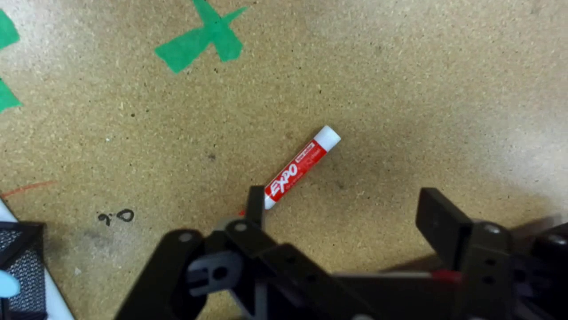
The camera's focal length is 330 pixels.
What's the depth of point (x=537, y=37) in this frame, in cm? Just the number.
31.2

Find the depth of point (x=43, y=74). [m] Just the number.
0.250

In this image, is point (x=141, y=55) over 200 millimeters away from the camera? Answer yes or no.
Yes.

